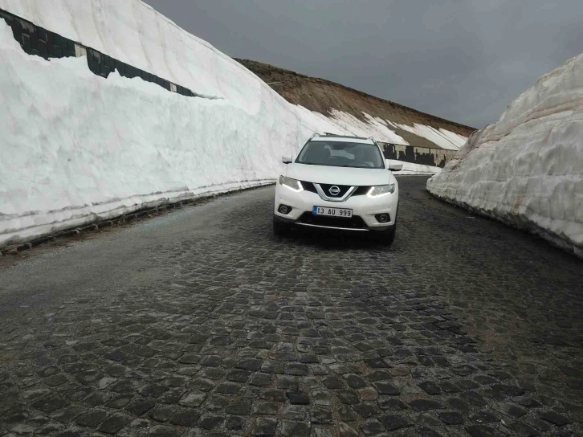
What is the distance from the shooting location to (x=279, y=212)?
6031mm

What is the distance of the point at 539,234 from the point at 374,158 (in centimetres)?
321

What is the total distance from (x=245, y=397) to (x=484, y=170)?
9764mm

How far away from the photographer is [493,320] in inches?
134

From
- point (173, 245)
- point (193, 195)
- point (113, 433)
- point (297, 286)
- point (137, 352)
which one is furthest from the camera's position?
point (193, 195)

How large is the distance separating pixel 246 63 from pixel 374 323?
67.3 meters

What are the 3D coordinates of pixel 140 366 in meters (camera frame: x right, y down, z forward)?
(-0.98, 0.96, 2.51)

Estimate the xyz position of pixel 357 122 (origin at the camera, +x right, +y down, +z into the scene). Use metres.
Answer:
(9.52, -13.78, 55.62)

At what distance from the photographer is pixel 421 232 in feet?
24.4

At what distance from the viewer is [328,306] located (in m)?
3.62

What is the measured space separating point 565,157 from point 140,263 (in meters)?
6.86

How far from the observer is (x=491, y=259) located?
554 centimetres

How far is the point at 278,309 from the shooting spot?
11.5 ft

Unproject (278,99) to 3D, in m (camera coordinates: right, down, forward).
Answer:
(-1.01, -9.11, 29.59)

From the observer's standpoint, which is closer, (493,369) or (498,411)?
(498,411)

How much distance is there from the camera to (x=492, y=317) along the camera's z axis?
11.4ft

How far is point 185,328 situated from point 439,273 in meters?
3.17

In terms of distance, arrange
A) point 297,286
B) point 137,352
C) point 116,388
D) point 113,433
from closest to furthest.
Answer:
point 113,433 < point 116,388 < point 137,352 < point 297,286

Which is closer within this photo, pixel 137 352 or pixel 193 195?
pixel 137 352

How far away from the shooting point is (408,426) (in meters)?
2.03

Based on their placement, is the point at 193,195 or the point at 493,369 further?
the point at 193,195

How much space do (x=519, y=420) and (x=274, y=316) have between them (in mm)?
1875

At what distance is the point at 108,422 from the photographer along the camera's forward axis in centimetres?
200
